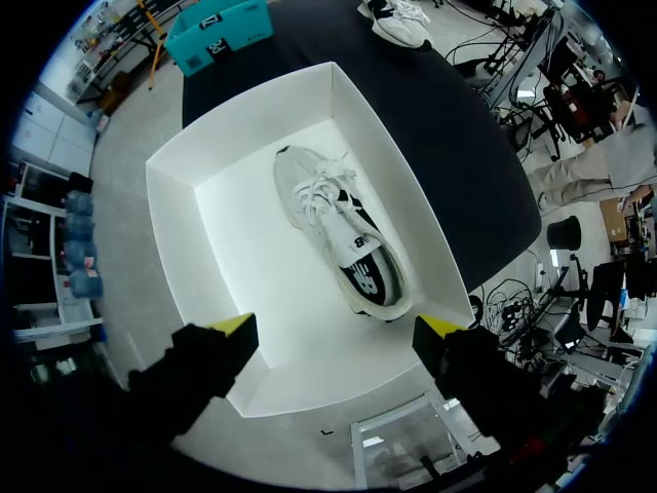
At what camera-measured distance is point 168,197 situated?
0.837 feet

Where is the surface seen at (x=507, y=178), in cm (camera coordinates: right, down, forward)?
(39.1, -14.3, 35.2)

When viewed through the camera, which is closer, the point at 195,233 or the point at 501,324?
the point at 195,233

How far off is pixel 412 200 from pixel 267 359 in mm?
340

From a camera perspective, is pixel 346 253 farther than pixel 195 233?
No

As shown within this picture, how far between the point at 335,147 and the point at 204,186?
255mm

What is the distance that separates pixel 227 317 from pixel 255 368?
9.5cm

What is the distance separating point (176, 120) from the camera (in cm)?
116.5

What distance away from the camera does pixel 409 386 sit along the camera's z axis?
3.479ft

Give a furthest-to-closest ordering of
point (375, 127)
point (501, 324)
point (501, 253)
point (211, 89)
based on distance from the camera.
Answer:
point (501, 324) > point (211, 89) > point (501, 253) > point (375, 127)

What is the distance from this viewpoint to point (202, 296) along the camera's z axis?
0.260 metres

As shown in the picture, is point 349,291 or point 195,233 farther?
point 195,233

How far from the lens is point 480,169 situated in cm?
35.3

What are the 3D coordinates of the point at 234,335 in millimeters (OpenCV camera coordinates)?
(-39, 37, 73)

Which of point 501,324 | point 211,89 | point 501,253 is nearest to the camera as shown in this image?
point 501,253

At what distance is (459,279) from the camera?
0.651 feet

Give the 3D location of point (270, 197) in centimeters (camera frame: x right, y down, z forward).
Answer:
(-10.5, -7.5, 34.9)

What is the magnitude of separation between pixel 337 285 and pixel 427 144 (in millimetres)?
310

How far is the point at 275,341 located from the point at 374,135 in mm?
347

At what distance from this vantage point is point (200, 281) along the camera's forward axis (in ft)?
0.883

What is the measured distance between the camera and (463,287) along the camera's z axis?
194mm

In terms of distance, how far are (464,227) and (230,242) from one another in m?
0.418

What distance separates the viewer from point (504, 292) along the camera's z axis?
106.6cm
